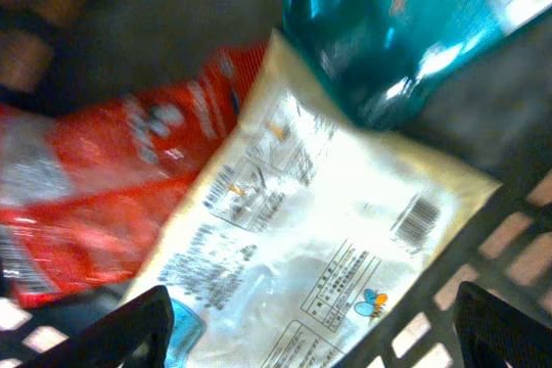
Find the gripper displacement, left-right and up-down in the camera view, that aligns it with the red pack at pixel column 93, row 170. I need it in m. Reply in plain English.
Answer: Shift 0.097 metres left and 0.014 metres up.
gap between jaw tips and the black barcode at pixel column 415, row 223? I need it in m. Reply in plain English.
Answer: About 0.077 metres.
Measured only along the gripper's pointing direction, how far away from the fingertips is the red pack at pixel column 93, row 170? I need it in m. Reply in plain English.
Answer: Roughly 0.062 metres.
